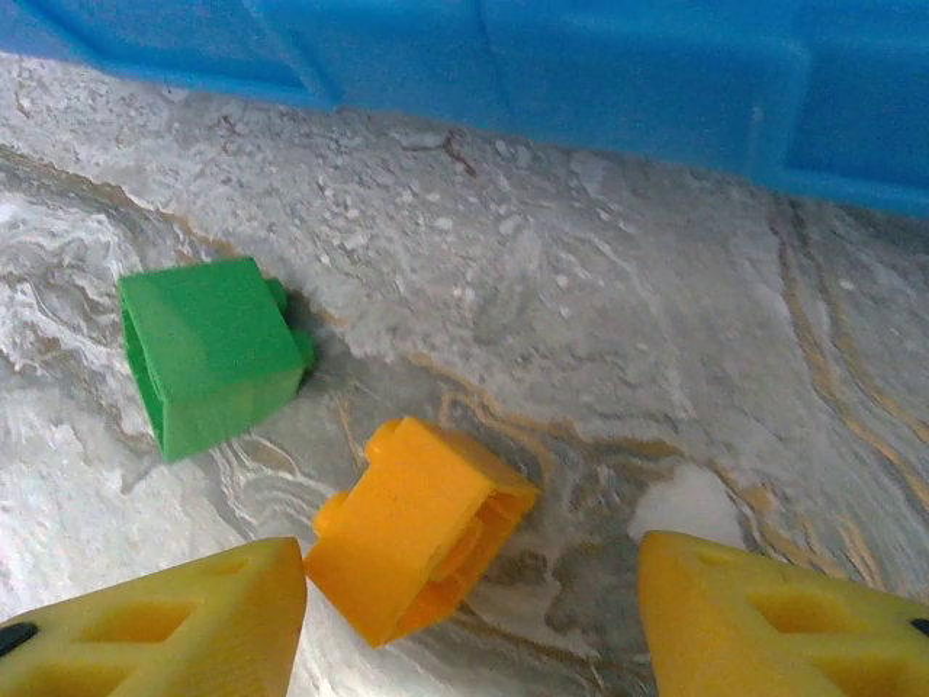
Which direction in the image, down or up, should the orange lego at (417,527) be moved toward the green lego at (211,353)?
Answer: up
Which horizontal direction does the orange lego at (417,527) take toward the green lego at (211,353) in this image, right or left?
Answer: left
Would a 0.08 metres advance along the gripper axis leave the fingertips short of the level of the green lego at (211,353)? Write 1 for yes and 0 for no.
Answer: 0
